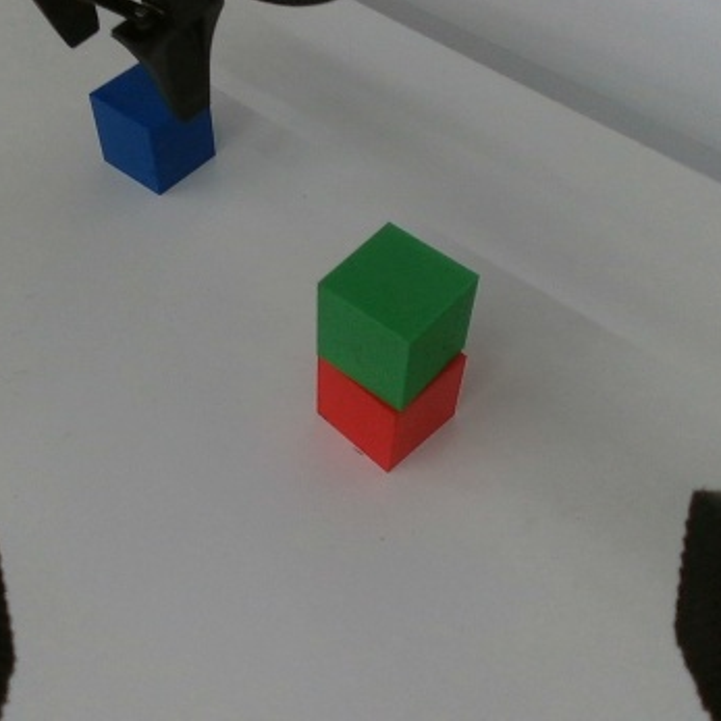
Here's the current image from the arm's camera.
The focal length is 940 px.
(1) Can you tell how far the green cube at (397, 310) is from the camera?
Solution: Its depth is about 0.382 meters.
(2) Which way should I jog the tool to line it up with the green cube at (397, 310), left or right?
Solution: Easy: right.
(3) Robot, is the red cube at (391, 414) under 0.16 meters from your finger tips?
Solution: No.
